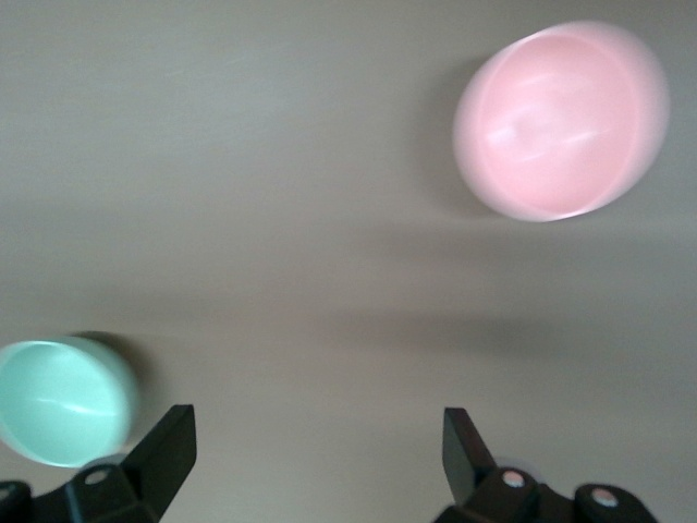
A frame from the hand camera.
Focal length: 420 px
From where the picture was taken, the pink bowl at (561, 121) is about 13.7 in away.
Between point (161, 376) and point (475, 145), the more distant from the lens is point (161, 376).
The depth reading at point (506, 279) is 15.4 in.
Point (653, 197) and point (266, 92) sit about 13.9 in from each other.
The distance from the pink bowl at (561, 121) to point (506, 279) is 5.6 in.
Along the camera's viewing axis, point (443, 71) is 13.9 in out.
